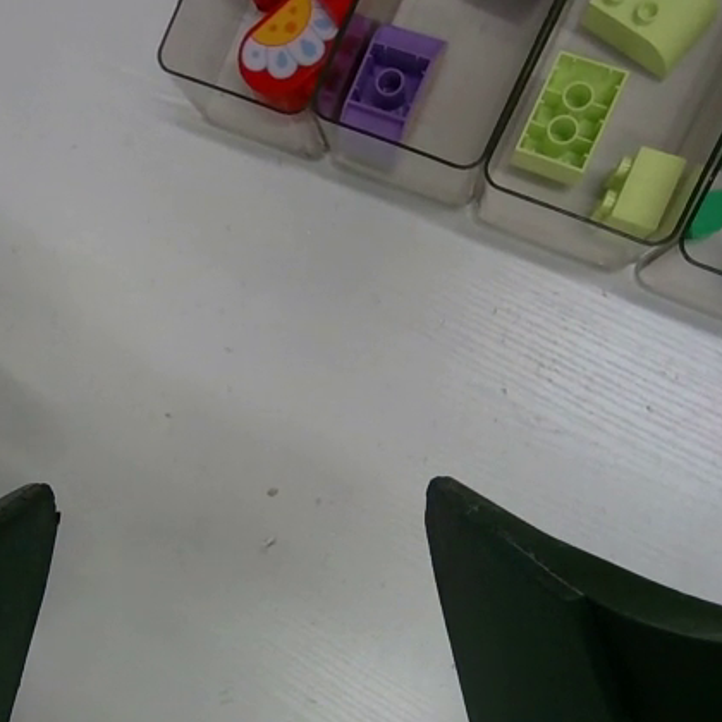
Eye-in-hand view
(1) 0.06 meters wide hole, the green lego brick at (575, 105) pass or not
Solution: Yes
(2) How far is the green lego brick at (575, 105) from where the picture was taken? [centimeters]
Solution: 30.8 centimeters
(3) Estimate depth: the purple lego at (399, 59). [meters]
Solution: 0.319 meters
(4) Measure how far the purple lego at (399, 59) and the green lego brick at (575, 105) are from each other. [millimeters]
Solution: 83 millimeters
